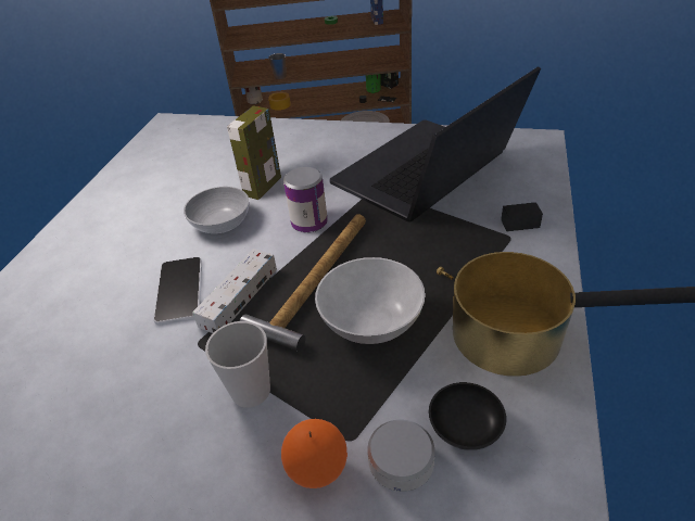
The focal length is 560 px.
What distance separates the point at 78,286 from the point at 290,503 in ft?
1.963

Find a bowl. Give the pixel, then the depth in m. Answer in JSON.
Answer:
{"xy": [216, 210], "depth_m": 1.164}

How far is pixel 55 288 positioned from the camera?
3.378ft

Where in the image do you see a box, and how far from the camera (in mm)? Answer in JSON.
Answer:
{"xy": [521, 216], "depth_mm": 1034}

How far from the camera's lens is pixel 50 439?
790 mm

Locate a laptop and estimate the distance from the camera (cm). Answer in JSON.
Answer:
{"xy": [445, 159], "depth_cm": 102.0}

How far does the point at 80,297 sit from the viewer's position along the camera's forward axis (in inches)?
39.56

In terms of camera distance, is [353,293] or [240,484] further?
[353,293]

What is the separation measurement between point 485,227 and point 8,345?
868mm

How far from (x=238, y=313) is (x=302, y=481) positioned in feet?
1.151

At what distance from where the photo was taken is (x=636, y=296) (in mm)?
767

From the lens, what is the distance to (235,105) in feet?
8.892

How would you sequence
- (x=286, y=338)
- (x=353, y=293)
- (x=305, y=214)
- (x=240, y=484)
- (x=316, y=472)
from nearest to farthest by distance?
(x=316, y=472)
(x=240, y=484)
(x=286, y=338)
(x=353, y=293)
(x=305, y=214)

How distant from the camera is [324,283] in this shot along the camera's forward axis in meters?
0.903

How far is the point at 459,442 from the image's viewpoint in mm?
733

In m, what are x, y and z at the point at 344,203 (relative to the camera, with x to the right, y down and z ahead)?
(-0.006, -0.119, 1.162)

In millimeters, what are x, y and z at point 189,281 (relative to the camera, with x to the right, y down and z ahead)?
(-285, 38, 1004)

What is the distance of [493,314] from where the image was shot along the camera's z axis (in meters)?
0.899

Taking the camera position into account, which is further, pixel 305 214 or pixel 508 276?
pixel 305 214

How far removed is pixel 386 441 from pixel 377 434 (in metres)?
0.014
